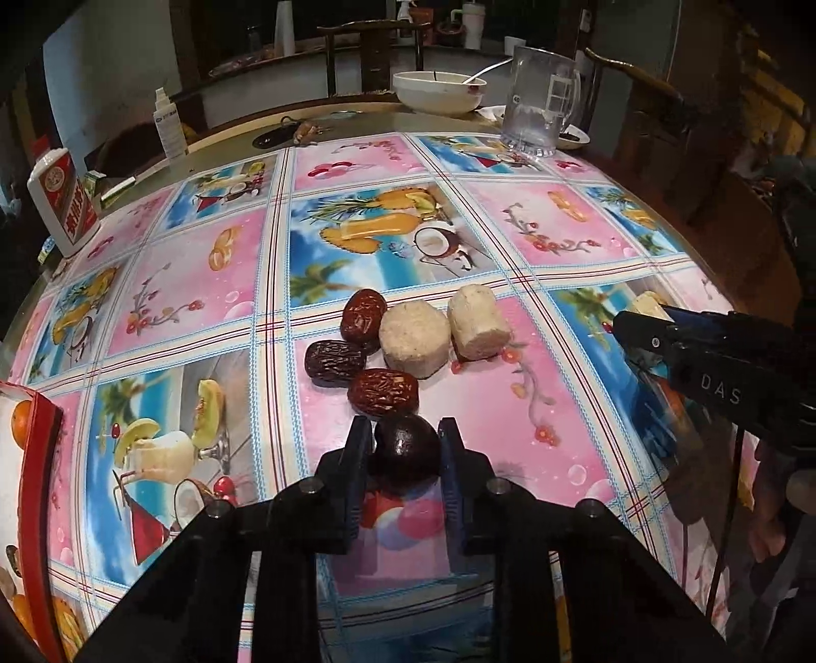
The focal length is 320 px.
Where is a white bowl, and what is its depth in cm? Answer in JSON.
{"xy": [437, 93], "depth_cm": 40.6}
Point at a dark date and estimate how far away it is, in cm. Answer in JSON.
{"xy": [330, 362], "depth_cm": 13.2}
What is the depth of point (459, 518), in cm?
7.2
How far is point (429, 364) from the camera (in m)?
0.135
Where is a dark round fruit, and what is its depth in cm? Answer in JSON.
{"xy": [406, 457], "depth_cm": 10.5}
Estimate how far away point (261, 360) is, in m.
0.147
